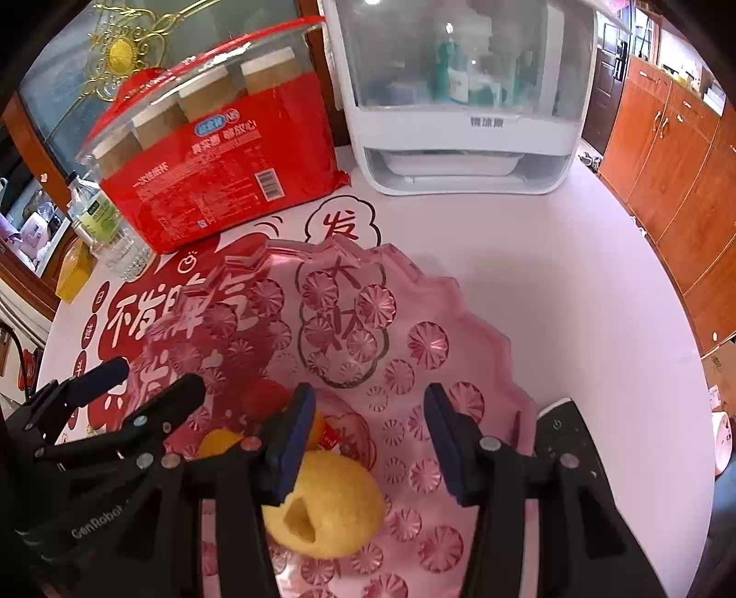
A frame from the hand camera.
For my depth test, please say which of the point at (323, 436) and the point at (501, 396) is the farther object.
=> point at (323, 436)
What's the depth of the point at (393, 471) in this frame, in centimeters? Just the number.
=> 17
Report the depth value at the point at (474, 189). (in centimeters) Just the number.
=> 29
Range to the point at (172, 204), in centimeters? Just the number.
=> 25
What's the depth of the point at (502, 504) in this frame, in centimeters? Just the number.
=> 5
How far into the scene is the point at (487, 170), counting from the camera, in centimeters? Just the number.
=> 27
